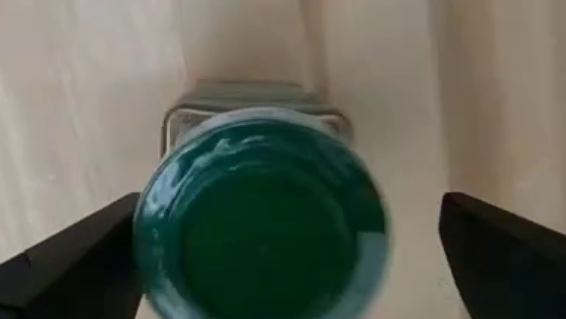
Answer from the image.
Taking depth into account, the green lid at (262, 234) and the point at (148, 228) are 2 centimeters apart.
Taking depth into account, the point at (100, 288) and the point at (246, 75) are 11 centimeters apart.
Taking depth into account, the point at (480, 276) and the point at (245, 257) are 5 centimeters apart.
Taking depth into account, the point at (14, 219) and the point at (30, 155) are 3 centimeters apart.
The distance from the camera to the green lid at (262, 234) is 8 centimeters.
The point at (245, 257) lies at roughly 8 centimeters from the camera.
